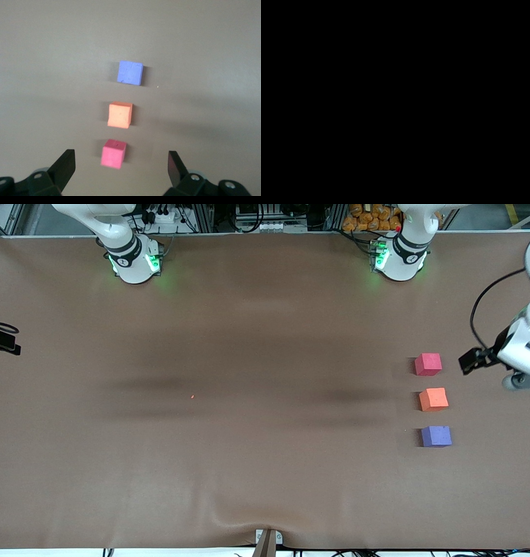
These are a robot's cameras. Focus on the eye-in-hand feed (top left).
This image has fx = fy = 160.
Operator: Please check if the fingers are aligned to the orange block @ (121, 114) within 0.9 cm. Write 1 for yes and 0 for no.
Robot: 0
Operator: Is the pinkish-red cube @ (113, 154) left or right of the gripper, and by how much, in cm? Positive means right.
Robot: -4.3
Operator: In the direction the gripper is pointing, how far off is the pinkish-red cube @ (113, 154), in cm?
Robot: 28.8
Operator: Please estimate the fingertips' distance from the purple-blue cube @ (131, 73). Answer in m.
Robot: 0.293
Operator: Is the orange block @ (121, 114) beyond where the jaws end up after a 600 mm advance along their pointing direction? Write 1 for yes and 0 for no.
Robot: 0
